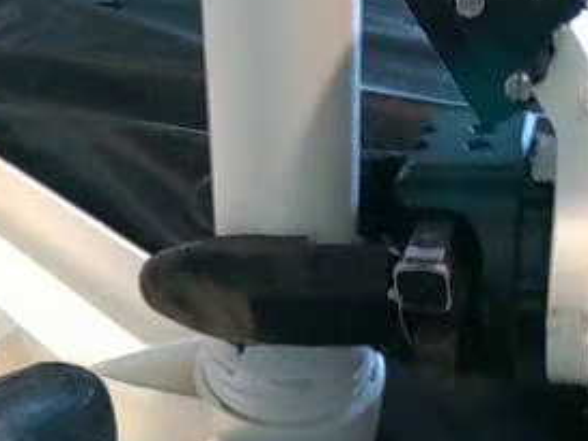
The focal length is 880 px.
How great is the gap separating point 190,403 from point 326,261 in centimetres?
6.5

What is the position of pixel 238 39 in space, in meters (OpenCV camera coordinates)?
(-0.012, -0.039, 0.199)

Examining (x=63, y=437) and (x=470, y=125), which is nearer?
(x=63, y=437)

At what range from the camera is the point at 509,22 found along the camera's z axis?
183 millimetres

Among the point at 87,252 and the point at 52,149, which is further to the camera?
the point at 52,149

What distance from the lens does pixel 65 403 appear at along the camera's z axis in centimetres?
8.7

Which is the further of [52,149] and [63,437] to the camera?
[52,149]

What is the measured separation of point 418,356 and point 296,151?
0.056 metres

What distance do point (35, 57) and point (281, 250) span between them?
0.312m

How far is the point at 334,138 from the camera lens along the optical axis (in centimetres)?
20.8

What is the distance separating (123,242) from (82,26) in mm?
254

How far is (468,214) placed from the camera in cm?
20.2

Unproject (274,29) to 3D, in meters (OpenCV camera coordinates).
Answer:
(-0.004, -0.041, 0.195)

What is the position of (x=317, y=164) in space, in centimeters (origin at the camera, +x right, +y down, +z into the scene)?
(0.6, -1.2, 20.9)

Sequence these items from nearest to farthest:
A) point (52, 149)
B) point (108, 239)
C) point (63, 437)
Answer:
1. point (63, 437)
2. point (108, 239)
3. point (52, 149)

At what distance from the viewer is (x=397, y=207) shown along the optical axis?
22.0 centimetres

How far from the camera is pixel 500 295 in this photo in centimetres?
20.2

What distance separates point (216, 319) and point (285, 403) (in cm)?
3.1

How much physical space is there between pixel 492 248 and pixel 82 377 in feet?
0.413

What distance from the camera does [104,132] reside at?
398 millimetres

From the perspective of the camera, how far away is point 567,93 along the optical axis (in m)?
0.181

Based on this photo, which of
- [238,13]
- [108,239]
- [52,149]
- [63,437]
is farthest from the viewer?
[52,149]

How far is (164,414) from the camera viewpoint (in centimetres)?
24.3
